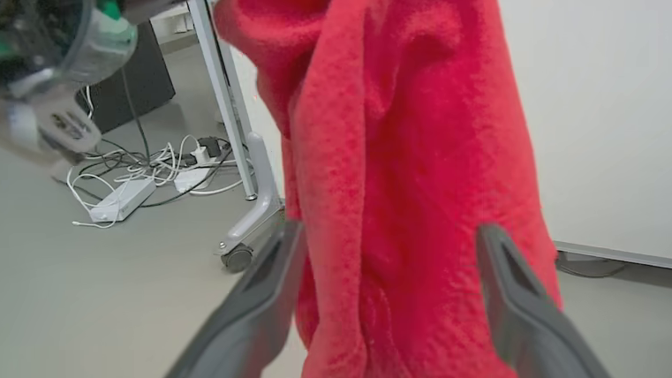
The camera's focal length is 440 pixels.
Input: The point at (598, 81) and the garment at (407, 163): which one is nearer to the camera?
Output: The garment at (407, 163)
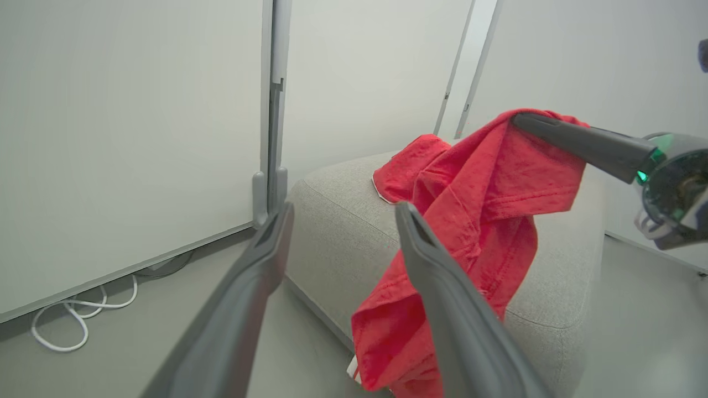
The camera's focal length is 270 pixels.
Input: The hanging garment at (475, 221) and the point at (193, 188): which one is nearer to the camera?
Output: The hanging garment at (475, 221)
